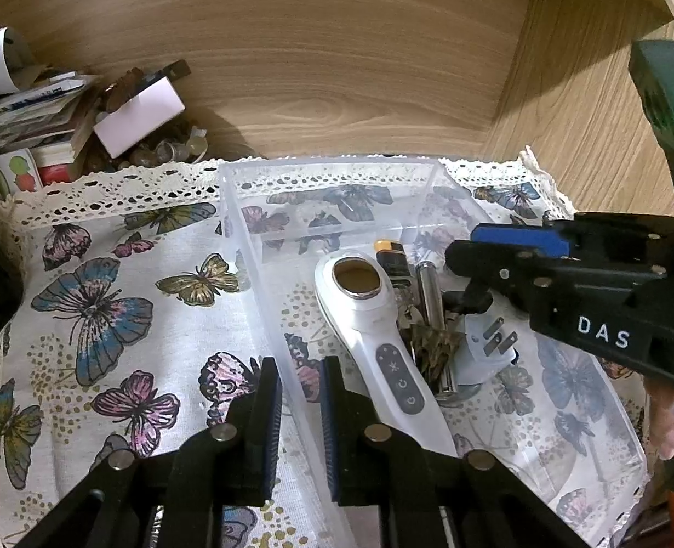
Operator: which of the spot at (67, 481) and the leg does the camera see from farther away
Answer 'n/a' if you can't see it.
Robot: n/a
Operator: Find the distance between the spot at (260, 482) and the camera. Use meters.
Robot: About 0.063 m.
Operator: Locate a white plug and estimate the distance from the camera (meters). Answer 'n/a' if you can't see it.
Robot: (489, 351), 0.184 m
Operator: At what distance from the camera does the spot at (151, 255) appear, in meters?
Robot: About 0.212 m.
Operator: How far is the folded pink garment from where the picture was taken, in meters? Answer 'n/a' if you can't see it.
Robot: n/a
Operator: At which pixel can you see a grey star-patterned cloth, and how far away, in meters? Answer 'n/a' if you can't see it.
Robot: n/a
